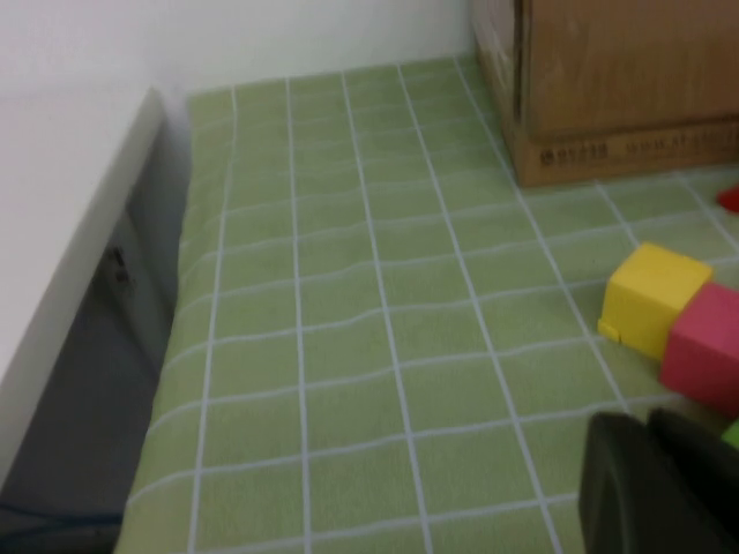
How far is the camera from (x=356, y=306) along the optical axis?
39.0 cm

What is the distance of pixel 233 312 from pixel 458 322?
0.423ft

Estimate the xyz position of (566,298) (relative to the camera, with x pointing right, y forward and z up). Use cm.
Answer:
(10.7, 37.3, -0.6)

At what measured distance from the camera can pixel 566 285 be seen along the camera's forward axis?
15.00 inches

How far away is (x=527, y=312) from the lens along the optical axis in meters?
0.369

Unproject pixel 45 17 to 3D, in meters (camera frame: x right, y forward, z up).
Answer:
(-0.271, 0.596, 0.229)

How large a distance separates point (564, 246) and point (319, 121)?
0.245 meters

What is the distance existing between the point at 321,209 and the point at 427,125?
0.126m

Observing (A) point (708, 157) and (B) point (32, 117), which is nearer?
(A) point (708, 157)

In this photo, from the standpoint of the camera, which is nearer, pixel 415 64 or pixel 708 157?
pixel 708 157

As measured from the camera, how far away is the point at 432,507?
0.292 meters

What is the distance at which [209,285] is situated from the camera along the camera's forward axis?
42.5 centimetres

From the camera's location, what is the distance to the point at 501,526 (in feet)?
0.925

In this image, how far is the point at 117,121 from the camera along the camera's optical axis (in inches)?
22.97

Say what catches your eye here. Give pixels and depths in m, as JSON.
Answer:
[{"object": "yellow cube", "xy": [652, 298], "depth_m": 0.317}]

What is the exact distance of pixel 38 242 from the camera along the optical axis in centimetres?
45.8

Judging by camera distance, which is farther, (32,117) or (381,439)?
(32,117)

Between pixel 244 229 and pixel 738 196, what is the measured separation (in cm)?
30.1
